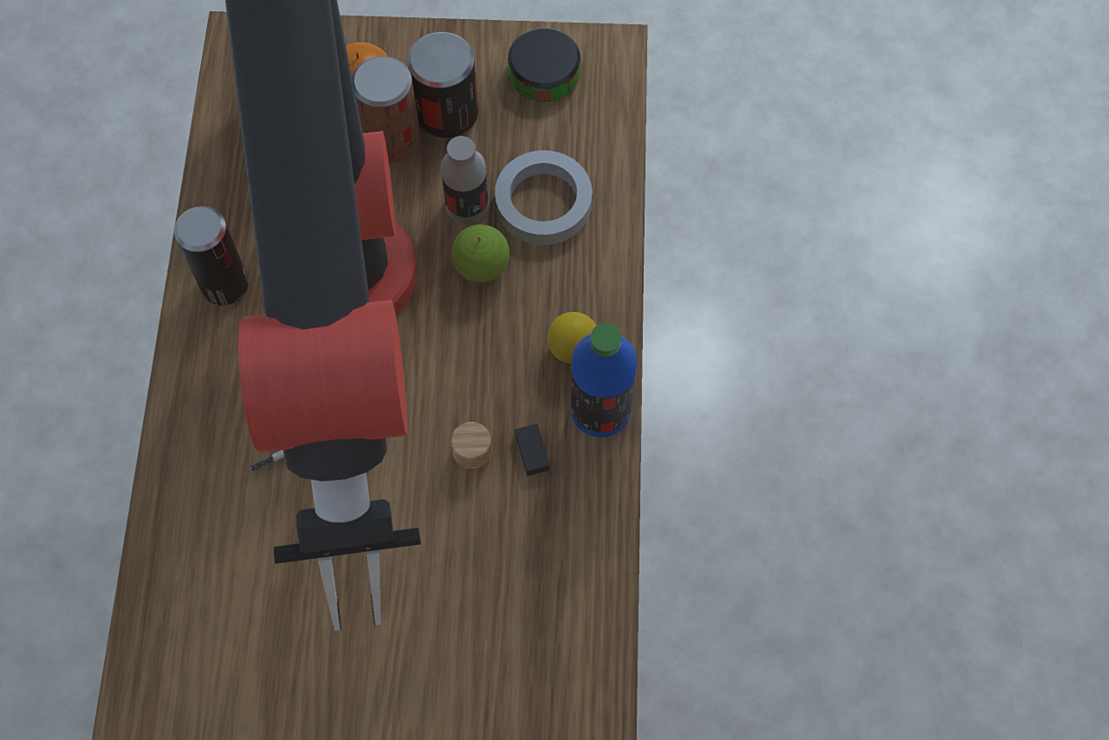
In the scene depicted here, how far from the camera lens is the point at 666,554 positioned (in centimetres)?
226.5

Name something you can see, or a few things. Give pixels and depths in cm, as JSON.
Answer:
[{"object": "bottle", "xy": [464, 181], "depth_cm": 159.7}, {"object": "bolt", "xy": [268, 460], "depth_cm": 155.2}]

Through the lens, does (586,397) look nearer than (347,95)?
No

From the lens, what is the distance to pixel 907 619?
2.22 m

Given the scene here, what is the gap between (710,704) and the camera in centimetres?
217.2

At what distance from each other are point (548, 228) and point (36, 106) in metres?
1.34

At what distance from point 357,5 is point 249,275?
1.17m

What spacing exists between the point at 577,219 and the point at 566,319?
141 millimetres

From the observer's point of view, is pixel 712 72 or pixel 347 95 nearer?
pixel 347 95

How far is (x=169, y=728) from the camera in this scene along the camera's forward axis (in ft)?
4.75

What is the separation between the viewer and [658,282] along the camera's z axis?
245.2cm

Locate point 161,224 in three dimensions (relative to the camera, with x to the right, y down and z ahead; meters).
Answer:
(-0.663, -0.245, 2.497)

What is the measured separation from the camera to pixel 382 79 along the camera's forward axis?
1.61 meters

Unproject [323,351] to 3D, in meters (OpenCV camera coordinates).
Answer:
(-0.170, -0.014, 1.092)

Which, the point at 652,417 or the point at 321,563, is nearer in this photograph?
the point at 321,563

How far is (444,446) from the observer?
5.143 ft

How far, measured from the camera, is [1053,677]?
2.19m

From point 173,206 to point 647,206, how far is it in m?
0.80
